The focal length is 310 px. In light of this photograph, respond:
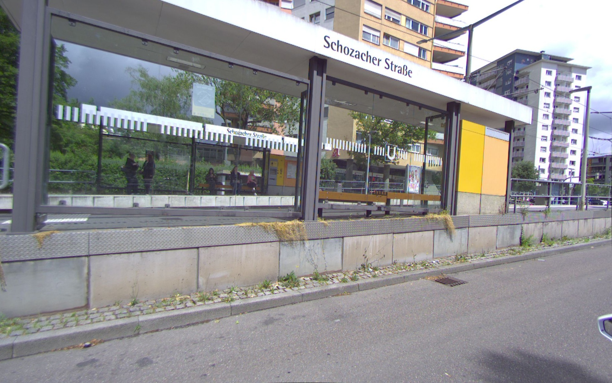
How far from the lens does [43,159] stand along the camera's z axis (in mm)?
3920

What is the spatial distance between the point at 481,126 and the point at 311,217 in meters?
5.07

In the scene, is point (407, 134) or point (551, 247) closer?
point (551, 247)

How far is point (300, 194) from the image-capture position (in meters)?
5.07

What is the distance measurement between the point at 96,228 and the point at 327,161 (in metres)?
26.5

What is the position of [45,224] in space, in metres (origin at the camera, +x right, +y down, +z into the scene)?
(-3.24, 0.36, 3.86)

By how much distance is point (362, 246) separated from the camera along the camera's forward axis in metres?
5.62

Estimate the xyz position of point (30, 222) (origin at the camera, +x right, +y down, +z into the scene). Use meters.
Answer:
(-2.99, 0.30, 3.38)

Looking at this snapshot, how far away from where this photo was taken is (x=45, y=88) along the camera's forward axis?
150 inches

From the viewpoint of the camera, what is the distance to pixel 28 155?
3298mm

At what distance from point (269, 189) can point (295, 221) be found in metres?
11.8

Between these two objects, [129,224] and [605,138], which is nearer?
[129,224]

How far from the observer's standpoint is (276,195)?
14.4 metres

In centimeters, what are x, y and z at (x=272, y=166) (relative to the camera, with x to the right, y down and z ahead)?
(-193, -138, 1663)

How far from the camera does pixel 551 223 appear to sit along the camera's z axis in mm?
9506

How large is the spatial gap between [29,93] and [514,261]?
28.3 feet

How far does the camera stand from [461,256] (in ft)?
21.6

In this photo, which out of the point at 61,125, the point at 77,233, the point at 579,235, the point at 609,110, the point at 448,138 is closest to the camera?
the point at 77,233

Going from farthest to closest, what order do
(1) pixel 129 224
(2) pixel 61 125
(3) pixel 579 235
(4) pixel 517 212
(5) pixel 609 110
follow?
(5) pixel 609 110 > (2) pixel 61 125 > (3) pixel 579 235 > (4) pixel 517 212 > (1) pixel 129 224

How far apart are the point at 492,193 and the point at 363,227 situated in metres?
4.32

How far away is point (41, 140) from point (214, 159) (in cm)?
5204

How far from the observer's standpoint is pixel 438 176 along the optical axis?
22.9 ft

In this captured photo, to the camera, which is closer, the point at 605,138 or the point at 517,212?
the point at 517,212
